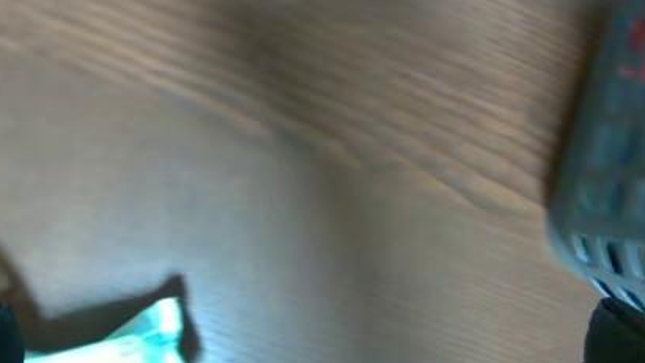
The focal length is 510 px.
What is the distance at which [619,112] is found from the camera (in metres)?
0.304

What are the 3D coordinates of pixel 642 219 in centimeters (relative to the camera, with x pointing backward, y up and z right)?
(-25.5, -1.7, 14.6)

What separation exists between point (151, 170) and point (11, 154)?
0.085m

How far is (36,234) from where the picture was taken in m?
0.291

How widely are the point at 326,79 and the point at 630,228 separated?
0.595ft

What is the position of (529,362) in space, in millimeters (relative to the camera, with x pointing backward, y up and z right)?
(-350, -115, 131)

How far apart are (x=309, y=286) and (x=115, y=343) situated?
119 millimetres

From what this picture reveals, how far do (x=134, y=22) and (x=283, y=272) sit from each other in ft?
0.600

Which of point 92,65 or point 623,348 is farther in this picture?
point 92,65

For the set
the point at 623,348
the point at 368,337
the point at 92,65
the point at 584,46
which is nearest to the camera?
the point at 623,348

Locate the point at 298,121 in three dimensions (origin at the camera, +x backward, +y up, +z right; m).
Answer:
(-0.325, 0.038, -0.017)

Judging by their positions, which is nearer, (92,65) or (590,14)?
(92,65)

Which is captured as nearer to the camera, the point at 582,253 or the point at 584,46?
the point at 582,253

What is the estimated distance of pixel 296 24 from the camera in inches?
12.86

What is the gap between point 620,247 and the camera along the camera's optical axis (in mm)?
270

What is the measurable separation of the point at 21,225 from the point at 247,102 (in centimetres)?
15.7

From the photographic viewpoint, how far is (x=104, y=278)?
29.8 centimetres

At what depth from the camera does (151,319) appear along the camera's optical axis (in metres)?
0.276

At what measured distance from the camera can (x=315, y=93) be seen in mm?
328

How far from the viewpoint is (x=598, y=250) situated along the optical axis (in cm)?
29.1

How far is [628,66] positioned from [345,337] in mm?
231

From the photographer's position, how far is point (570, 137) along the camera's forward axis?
14.22 inches

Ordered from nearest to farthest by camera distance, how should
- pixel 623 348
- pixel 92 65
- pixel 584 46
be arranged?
1. pixel 623 348
2. pixel 92 65
3. pixel 584 46
